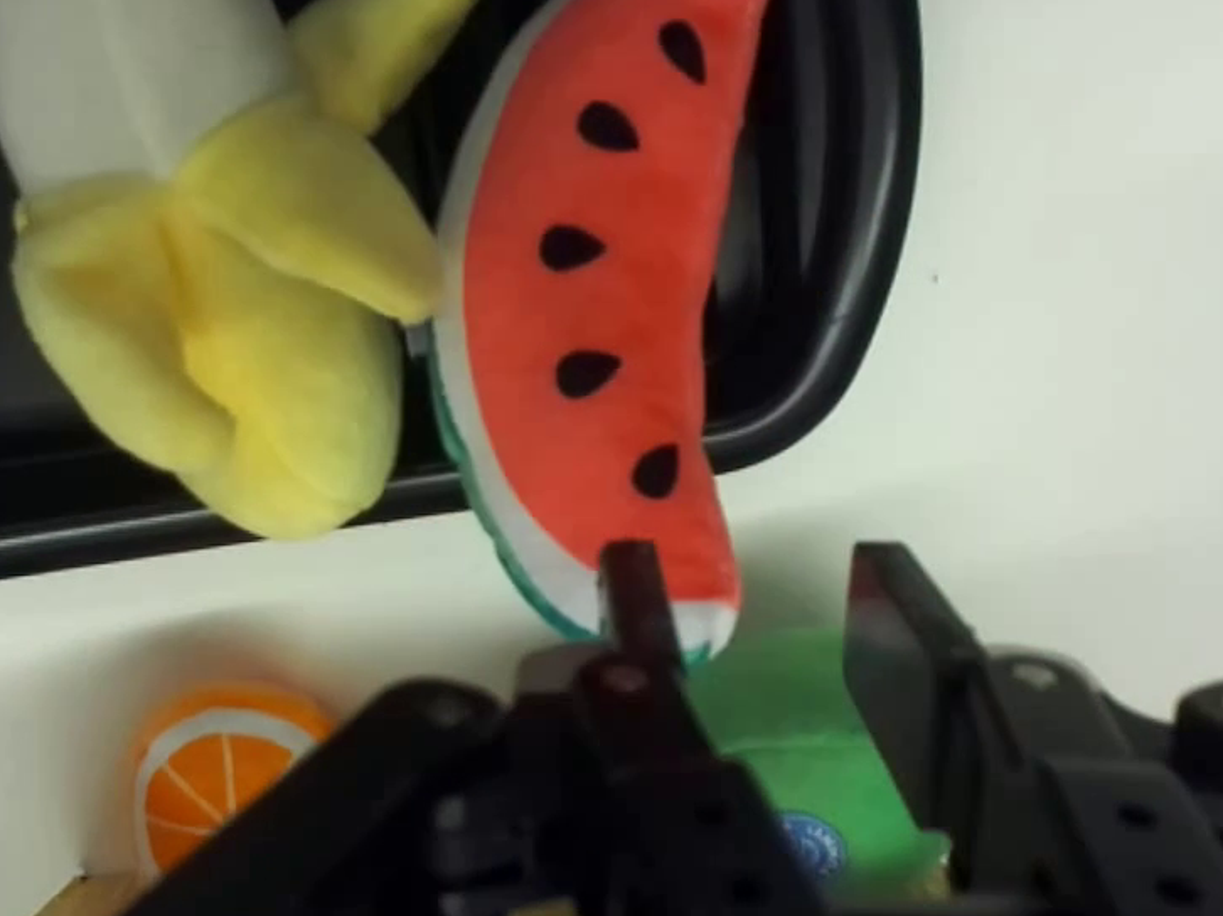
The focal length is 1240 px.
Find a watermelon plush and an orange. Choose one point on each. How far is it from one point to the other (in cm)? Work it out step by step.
Watermelon plush: pixel (597, 145), depth ≈ 20.0 cm
Orange: pixel (238, 729), depth ≈ 28.9 cm
Offset in the image plane ≈ 13.8 cm
Depth offset = 28.9 - 20.0 = 8.9 cm
Straight-line distance = sqrt(offset in the image plane^2 + depth offset^2) = sqrt(13.8^2 + 8.9^2) = 16.4 cm
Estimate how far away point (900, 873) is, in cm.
27.9
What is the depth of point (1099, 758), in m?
0.107
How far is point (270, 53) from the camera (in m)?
0.218
